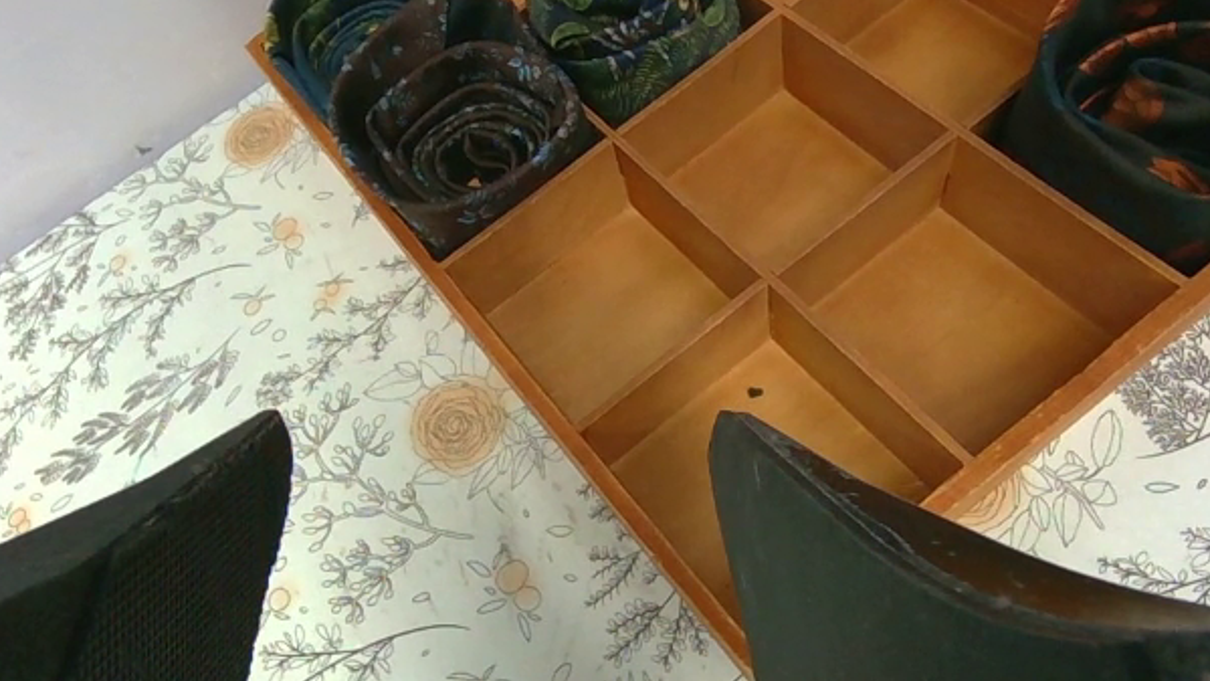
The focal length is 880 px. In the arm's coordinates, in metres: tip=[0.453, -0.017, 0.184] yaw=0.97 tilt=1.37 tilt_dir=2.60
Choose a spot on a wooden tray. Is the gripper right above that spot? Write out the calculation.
Wooden tray: pixel (792, 261)
Going straight down, the gripper lands at: (646, 611)
Error right in the picture ~ 0.063 m
Error up in the picture ~ 0.104 m
Picture right, in the arm's axes = (cos(yaw), sin(yaw)) = (cos(0.97), sin(0.97)) = (0.565, 0.825)
Picture up, in the arm's axes = (-sin(yaw), cos(yaw)) = (-0.825, 0.565)
Move = error right * picture right + error up * picture up = 0.063 * (0.565, 0.825) + 0.104 * (-0.825, 0.565) = (-0.050, 0.111) m
Goal = tip + move = (0.453, -0.017) + (-0.050, 0.111) = (0.403, 0.094) m
Distance to move = sqrt((-0.050)**2 + 0.111**2) = 0.122 m
Lined up (within 0.02 m)? 0.122 >= 0.02, so no
